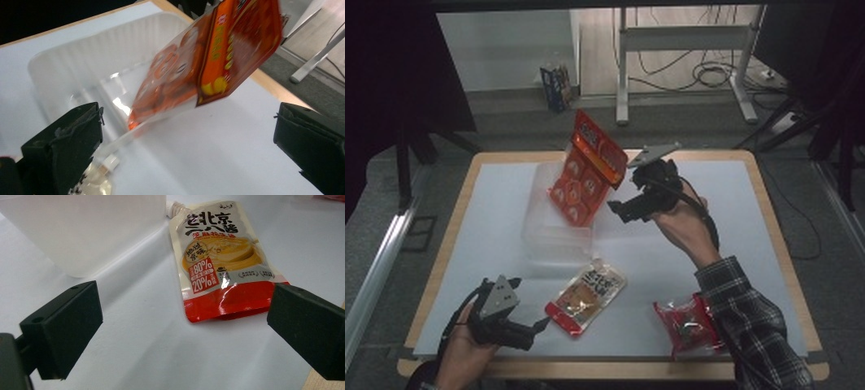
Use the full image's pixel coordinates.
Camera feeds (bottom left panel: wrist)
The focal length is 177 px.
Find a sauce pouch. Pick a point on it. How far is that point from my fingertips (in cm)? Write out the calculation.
Where the fingertips would meet: at (188, 295), depth ≈ 11.2 cm
Sauce pouch: at (222, 259), depth ≈ 15.7 cm
Forward = object depth - fingertip depth = 15.7 - 11.2 = 4.5 cm
Right of the fingertips ≈ 3.5 cm
Down from the fingertips ≈ -3.1 cm
Straight-line distance = sqrt(forward^2 + right^2 + down^2) = sqrt(4.5^2 + 3.5^2 + (-3.1)^2) = 6.5 cm
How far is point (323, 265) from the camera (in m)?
0.17
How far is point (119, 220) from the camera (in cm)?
16.2
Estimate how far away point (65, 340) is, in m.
0.07
